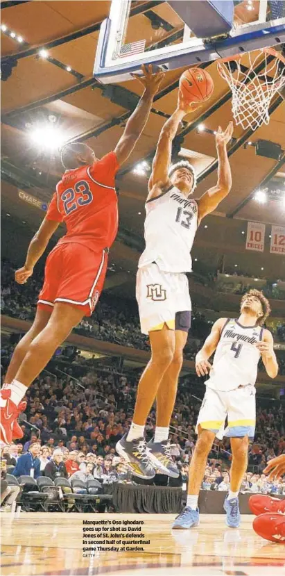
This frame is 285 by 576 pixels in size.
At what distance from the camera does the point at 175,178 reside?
4.29 metres

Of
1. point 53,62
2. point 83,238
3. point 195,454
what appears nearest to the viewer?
point 83,238

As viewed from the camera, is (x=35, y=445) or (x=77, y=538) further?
(x=35, y=445)

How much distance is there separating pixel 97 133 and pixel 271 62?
232 cm

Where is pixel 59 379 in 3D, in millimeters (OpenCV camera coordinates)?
(-1573, 1732, 10727)

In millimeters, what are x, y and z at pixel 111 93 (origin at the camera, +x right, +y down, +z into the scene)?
(-346, -2202, 6383)

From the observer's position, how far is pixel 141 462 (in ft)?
12.1

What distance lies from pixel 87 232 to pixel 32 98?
16.5 ft

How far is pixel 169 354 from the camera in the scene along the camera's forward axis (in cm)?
385

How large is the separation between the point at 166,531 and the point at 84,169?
2711 millimetres

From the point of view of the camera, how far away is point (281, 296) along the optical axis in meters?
9.54

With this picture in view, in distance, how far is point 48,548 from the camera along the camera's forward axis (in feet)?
9.52

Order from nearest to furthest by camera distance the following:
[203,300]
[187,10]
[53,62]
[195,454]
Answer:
[187,10] < [195,454] < [203,300] < [53,62]

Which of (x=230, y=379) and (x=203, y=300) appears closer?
(x=230, y=379)

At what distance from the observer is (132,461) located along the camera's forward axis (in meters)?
3.72

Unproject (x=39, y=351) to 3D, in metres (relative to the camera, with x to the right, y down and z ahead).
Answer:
(-0.65, 0.40, 3.55)

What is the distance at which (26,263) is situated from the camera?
4086 millimetres

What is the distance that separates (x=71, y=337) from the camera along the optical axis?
36.2ft

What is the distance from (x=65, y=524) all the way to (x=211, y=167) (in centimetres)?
324

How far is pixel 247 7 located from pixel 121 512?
525cm

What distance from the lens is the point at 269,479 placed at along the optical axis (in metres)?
3.86

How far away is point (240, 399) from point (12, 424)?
7.25 feet

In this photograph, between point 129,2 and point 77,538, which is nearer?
point 77,538
